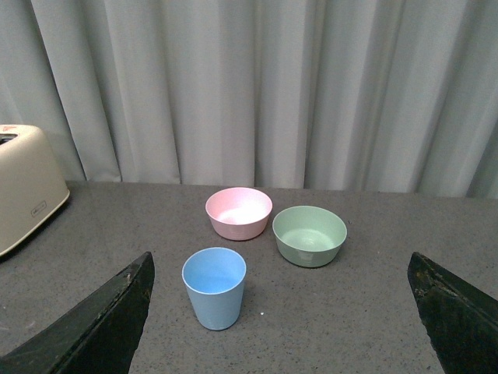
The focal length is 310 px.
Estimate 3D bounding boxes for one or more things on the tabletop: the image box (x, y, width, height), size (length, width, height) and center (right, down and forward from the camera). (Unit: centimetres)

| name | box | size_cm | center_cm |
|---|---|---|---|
| blue cup | [182, 247, 65, 83] | [7.5, 7.4, 8.2] | [-4.3, 13.4, 39.3] |

